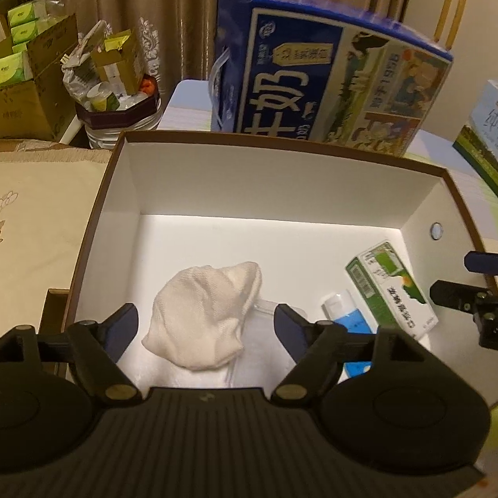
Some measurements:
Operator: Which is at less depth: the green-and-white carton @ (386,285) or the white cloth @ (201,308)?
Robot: the white cloth
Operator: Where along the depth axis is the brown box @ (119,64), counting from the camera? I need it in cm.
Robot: approximately 76.1 cm
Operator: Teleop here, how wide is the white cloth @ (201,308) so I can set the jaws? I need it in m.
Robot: approximately 0.075 m
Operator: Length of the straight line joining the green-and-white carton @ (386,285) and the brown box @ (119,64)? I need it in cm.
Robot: approximately 89.9 cm
